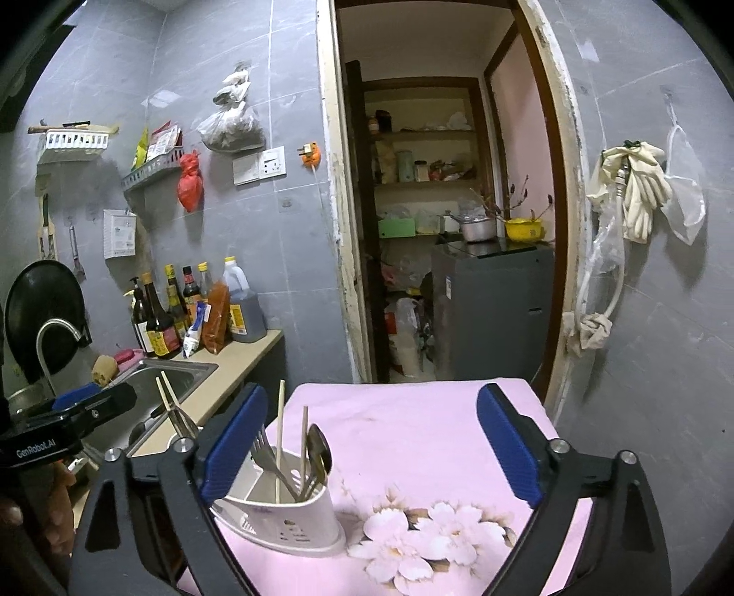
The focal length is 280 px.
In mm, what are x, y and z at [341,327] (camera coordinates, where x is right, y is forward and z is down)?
(-80, 841, 54)

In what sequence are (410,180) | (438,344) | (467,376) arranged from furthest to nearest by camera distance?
(410,180), (438,344), (467,376)

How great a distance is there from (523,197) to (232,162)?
1.454 meters

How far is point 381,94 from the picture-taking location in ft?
5.410

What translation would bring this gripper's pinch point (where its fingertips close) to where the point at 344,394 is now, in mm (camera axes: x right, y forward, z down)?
(-47, 383, 123)

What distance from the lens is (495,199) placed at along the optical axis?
1.727 metres

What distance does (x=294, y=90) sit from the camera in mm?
612

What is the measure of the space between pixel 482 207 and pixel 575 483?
199.3 centimetres

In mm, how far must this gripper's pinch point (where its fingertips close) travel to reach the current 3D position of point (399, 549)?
247

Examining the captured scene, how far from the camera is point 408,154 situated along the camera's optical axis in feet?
5.927

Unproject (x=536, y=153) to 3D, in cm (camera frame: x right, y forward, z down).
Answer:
(83.0, 105.3, -77.2)

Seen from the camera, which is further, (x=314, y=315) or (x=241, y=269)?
(x=314, y=315)

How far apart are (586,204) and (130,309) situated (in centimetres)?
151.8

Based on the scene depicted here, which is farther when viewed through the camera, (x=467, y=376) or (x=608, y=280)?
(x=467, y=376)

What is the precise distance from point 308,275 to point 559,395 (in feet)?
3.208

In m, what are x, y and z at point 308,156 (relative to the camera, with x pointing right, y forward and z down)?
(-0.160, 0.661, -0.409)

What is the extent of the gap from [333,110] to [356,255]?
1.427 feet

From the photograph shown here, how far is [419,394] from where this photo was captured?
49.4cm

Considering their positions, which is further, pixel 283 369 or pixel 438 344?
pixel 438 344

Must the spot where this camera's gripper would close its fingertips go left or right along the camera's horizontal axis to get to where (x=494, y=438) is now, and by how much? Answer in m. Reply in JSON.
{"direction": "right", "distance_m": 0.044}

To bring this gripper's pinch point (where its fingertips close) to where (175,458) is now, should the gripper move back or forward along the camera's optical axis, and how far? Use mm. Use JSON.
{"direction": "back", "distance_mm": 71}

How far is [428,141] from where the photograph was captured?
1.789 m

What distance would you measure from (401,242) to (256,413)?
1.953 m

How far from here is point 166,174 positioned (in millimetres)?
702

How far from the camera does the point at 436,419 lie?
1.411ft

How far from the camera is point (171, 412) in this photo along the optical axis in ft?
0.791

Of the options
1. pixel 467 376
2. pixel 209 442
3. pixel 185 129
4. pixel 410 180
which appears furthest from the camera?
pixel 410 180
